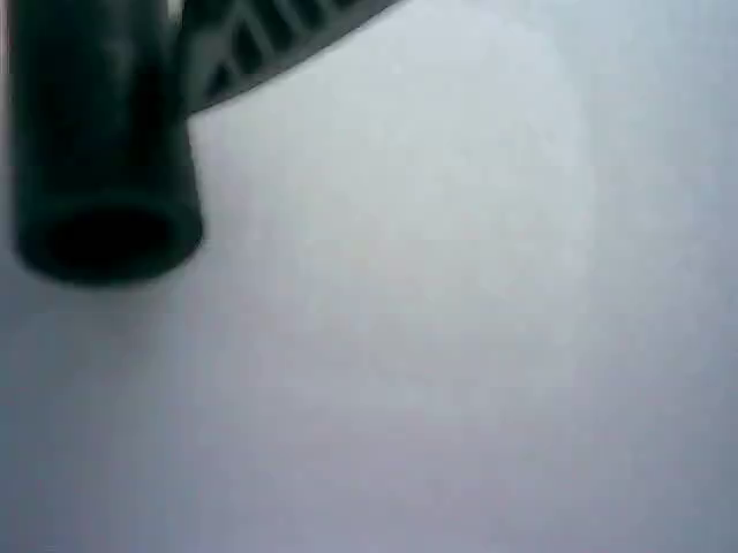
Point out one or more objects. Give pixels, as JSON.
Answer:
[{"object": "black cylindrical sleeve", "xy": [103, 150]}]

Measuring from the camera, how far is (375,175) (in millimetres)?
41

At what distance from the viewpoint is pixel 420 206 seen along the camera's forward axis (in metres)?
0.040
